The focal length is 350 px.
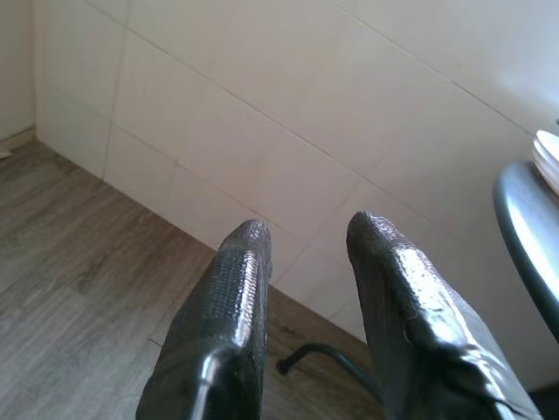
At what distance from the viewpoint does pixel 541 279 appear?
0.305m

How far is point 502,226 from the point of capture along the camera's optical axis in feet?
1.183

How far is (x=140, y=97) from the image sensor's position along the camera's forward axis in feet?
2.815

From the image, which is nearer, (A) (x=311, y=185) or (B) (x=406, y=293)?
(B) (x=406, y=293)

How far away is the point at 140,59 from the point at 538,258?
83.1 cm

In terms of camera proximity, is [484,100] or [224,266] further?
[484,100]

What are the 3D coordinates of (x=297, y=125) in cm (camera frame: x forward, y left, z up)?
(77.3, -3.8, 17.5)

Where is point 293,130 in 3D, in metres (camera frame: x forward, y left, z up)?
(0.782, -0.029, 0.165)

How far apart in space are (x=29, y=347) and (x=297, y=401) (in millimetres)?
599

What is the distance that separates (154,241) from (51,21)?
0.580m

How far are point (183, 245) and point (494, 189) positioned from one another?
2.689 feet

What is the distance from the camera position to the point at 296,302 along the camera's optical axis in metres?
1.075

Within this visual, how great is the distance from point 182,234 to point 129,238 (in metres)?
0.150

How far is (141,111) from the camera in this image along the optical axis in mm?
877

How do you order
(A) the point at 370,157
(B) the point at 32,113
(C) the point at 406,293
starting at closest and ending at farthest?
(C) the point at 406,293 → (A) the point at 370,157 → (B) the point at 32,113

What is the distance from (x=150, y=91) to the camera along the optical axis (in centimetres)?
84.1

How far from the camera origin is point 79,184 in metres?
1.004

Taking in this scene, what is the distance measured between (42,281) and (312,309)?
2.335 ft

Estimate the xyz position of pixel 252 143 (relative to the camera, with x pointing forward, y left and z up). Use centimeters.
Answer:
(83.0, 6.3, 14.4)

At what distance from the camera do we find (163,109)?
85.7 centimetres

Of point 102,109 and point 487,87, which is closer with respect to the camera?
point 487,87

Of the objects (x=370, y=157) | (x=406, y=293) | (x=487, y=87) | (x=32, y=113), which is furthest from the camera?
(x=32, y=113)

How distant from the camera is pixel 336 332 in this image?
106.4cm
